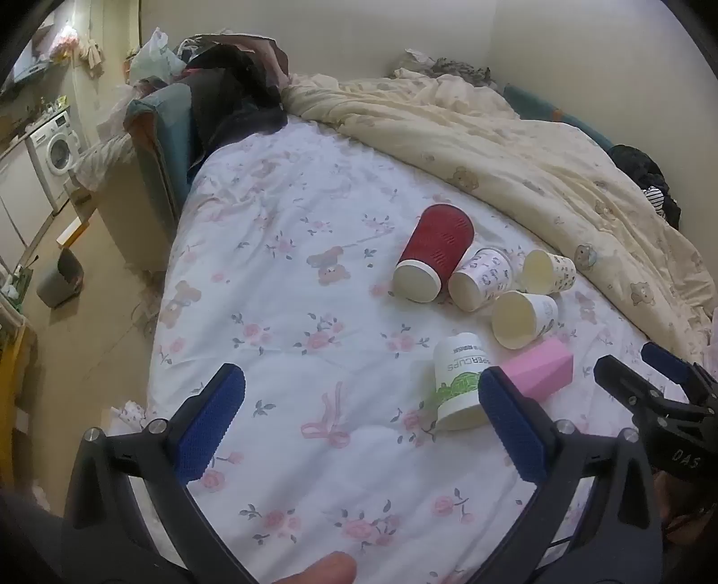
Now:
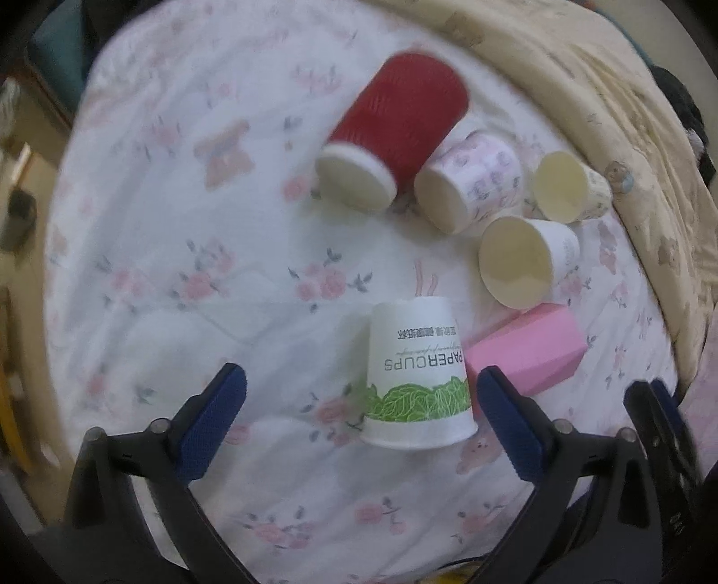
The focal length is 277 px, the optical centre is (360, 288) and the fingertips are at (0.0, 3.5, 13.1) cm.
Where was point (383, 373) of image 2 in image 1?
[448, 373]
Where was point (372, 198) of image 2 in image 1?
[426, 292]
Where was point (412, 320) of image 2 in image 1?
[460, 343]
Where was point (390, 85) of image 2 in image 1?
[429, 228]
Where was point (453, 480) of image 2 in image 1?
[505, 471]
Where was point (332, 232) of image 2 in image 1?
[403, 314]
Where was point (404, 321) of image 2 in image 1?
[455, 344]
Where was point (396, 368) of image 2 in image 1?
[455, 367]
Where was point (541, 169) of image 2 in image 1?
[525, 265]
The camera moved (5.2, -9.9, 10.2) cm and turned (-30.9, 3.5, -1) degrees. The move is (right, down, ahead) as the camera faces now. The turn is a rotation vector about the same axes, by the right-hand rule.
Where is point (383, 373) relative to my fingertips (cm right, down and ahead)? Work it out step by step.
Same point in image 1: (448, 373)
Lens distortion: small
Without the rotation = (448, 373) rotated by (30.9, -3.5, 1) degrees = (428, 221)
Shift in y = 221 - 373 = -152 px
Pixels from centre = 221 - 288 = -67 px
Depth = (focal length * move down - pixels from centre * move ahead) / shift = (277 * (-9.9) - (-67) * 10.2) / (-152) = (-2742.3 - (-683.4)) / (-152) = -2058.9 / (-152) = 13.5 cm
Right of the camera = (x - centre x) * depth / focal length = (383 - 360) * 13.5 / 277 = 1.1 cm
Down from the camera = (y - centre y) * depth / focal length = (373 - 288) * 13.5 / 277 = 4.1 cm
Offset = (right, down, depth) - fingertips = (1.1, 4.1, 13.5) - (0.0, 3.5, 13.1) = (1.1, 0.6, 0.4) cm
Would the fingertips close on that exact spot? yes
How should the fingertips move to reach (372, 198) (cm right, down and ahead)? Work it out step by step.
Same point in image 1: (426, 292)
Lens distortion: small
Without the rotation = (426, 292) rotated by (30.9, -3.5, 1) degrees = (418, 130)
Shift in y = 130 - 198 = -68 px
Pixels from centre = 130 - 288 = -158 px
Depth = (focal length * move down - pixels from centre * move ahead) / shift = (277 * (-9.9) - (-158) * 10.2) / (-68) = (-2742.3 - (-1611.6)) / (-68) = -1130.7 / (-68) = 16.6 cm
Right of the camera ~ 0.7 cm
Down from the camera ~ -5.6 cm
Offset = (right, down, depth) - fingertips = (0.7, -5.6, 16.6) - (0.0, 3.5, 13.1) = (0.7, -9.1, 3.5) cm
Would the fingertips close on that exact spot? no
